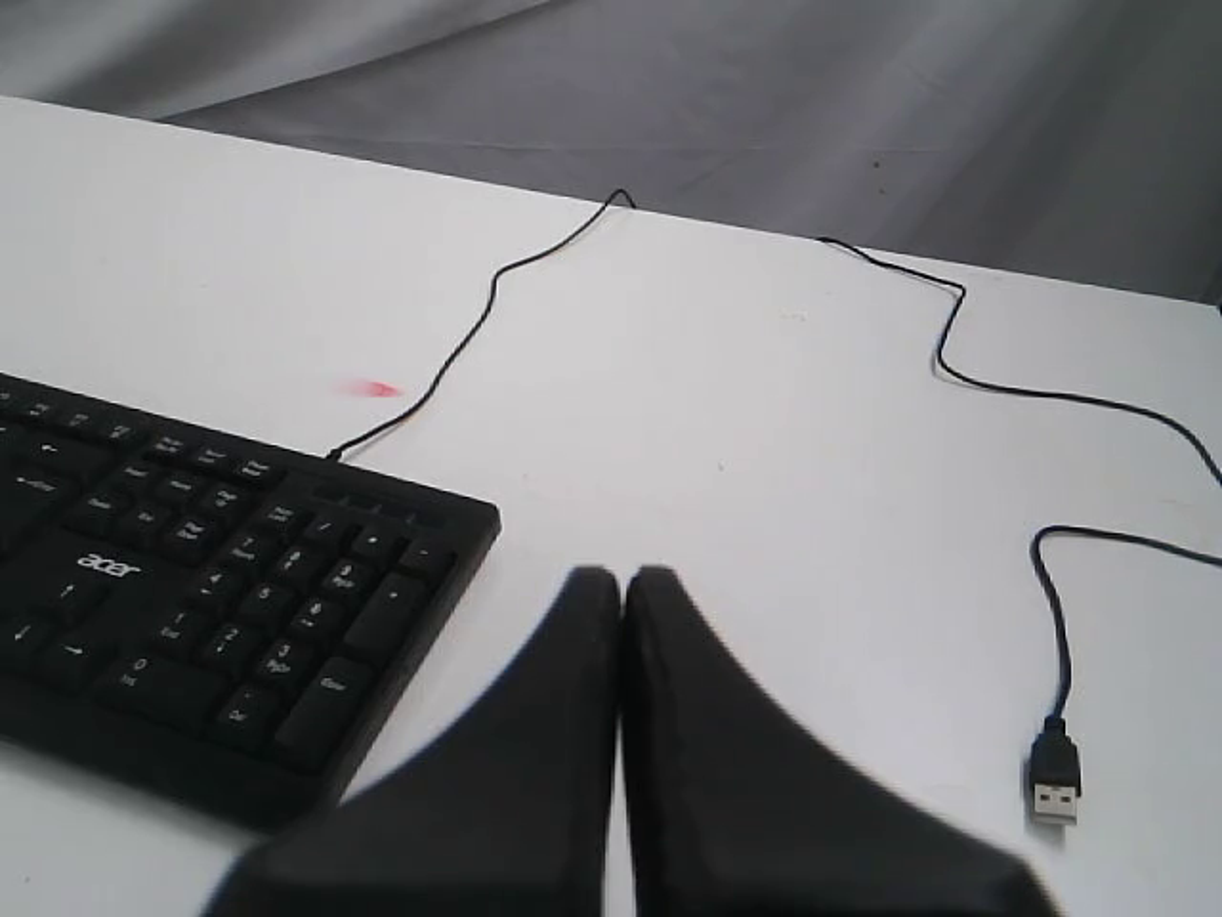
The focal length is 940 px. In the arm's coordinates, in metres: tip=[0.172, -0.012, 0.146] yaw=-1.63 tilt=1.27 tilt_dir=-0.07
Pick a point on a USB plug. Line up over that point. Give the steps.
USB plug: pixel (1054, 780)
Where the gripper would land: below the image
Error right in the image ≈ 0.159 m
Error up in the image ≈ 0.100 m
Image right, in the arm's axes = (cos(yaw), sin(yaw)) = (cos(-1.63), sin(-1.63)) = (-0.059, -0.998)
Image up, in the arm's axes = (-sin(yaw), cos(yaw)) = (0.998, -0.059)
Move = error right × image right + error up × image up = 0.159 × (-0.059, -0.998) + 0.100 × (0.998, -0.059) = (0.090, -0.165) m
New position = tip + move = (0.172, -0.012) + (0.090, -0.165) = (0.262, -0.177) m
Distance to move = √(0.090² + (-0.165)²) = 0.188 m
Lined up before the move (within 0.02 m)? 0.188 ≥ 0.02, so no
